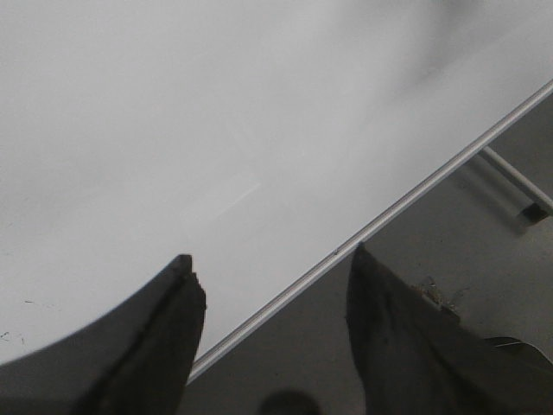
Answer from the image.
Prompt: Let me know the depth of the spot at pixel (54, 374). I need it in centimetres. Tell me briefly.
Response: Around 5.8cm.

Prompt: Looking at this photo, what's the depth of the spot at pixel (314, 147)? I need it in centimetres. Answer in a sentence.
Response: It's 37.7cm away.

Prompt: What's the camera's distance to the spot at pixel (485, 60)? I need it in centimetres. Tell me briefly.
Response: 43.4cm.

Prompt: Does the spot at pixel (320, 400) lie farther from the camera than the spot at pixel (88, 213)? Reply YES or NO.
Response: YES.

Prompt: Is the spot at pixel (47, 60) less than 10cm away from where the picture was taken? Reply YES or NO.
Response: NO.

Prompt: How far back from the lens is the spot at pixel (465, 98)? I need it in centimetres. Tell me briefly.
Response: 44.6cm from the camera.

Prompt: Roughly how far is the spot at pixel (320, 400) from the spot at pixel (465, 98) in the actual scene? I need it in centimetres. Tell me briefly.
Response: Around 69.7cm.

